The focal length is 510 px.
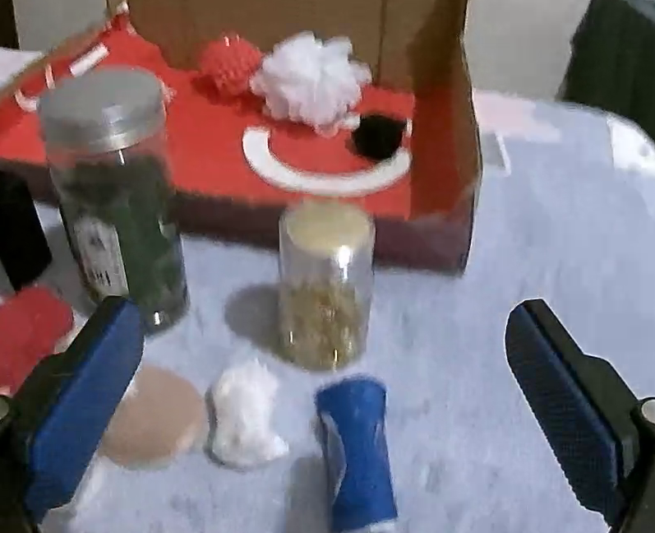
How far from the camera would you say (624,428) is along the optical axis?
0.068 metres

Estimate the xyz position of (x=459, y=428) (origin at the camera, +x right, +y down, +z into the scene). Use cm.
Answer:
(6.1, 7.8, 22.4)

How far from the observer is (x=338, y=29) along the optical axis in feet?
1.480

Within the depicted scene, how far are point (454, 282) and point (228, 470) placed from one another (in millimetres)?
167

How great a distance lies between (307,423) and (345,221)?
9.3 cm

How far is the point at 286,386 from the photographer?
0.786 ft

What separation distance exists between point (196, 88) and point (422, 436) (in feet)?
1.301

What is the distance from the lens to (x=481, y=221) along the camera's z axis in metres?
0.339

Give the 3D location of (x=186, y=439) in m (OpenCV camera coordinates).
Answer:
(-0.059, 0.076, 0.204)

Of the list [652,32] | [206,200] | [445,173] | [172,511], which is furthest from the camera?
[652,32]

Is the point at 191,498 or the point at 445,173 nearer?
the point at 191,498

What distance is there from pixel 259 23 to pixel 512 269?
0.343 m

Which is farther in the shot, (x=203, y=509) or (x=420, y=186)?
(x=420, y=186)

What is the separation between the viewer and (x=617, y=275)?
300 millimetres

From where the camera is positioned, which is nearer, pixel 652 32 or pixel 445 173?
pixel 445 173

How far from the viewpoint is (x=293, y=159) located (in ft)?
1.247

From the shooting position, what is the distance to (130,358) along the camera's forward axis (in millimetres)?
106

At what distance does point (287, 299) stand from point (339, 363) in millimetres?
45

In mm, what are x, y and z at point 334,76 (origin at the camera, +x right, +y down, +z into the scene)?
(6, -157, 400)

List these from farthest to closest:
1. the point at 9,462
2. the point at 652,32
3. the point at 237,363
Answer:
the point at 652,32 → the point at 237,363 → the point at 9,462

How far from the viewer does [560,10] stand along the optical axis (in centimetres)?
113.7

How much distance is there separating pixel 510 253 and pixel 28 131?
0.378 metres

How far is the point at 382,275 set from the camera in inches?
11.71
